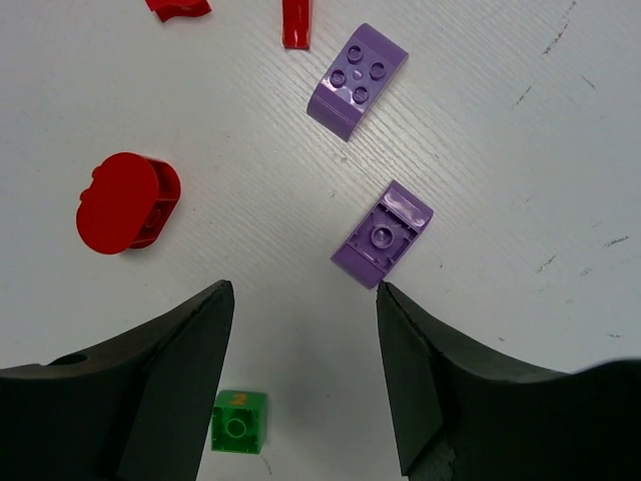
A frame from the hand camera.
(1) The purple brick at (371,59): which way does the green lego at (238,416) have to move to get there, right or left?
Solution: Right.
(2) On the screen, to get to the green lego at (238,416), which vertical direction does the purple brick at (371,59) need to take?
Solution: Down.
(3) Given a 2 cm finger opening, is the purple brick at (371,59) narrow enough?
Solution: Nope.
